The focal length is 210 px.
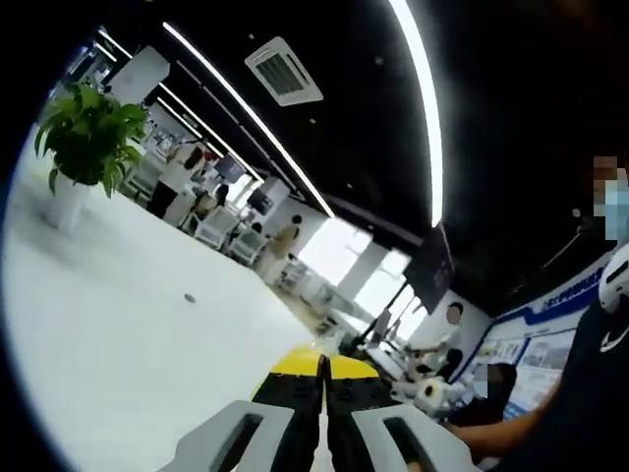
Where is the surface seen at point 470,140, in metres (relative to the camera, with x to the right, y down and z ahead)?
(1.398, -1.115, 1.406)

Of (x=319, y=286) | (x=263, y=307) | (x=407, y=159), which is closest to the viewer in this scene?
(x=263, y=307)

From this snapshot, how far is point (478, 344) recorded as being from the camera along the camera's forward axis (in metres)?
3.064

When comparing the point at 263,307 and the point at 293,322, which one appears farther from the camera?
the point at 293,322

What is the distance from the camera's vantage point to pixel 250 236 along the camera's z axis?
10.112 feet

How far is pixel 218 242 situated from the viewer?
2597mm

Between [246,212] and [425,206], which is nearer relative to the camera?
[425,206]

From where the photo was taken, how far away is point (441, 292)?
1225mm

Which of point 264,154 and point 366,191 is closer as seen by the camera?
point 366,191

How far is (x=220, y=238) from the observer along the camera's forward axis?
259.2 centimetres

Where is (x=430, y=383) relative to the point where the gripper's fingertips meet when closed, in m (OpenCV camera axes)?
(0.200, 0.189, 0.174)

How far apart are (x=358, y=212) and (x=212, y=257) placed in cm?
407.8

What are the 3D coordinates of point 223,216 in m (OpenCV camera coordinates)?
(-1.309, -0.503, 2.426)

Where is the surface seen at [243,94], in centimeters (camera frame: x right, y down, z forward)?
(-145.9, -286.6, 266.0)

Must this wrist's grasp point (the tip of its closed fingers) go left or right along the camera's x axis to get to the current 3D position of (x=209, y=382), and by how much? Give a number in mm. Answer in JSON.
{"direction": "left", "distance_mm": 213}

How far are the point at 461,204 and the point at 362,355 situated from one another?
241.3 centimetres

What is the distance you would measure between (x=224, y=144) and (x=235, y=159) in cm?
362.8

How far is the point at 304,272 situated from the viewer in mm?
4815

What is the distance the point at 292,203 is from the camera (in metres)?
6.458

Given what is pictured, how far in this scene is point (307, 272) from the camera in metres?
4.841

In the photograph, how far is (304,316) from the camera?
13.071ft

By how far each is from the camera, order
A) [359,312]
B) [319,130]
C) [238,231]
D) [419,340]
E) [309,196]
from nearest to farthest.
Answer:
[319,130], [238,231], [419,340], [359,312], [309,196]

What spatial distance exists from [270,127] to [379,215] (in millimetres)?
2942

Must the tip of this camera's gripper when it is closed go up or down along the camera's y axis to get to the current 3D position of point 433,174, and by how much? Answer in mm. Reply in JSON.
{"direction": "up", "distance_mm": 869}

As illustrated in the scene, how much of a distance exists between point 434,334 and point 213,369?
14.413ft

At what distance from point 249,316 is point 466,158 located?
236.1 centimetres

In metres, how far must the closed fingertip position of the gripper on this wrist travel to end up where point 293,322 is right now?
0.933
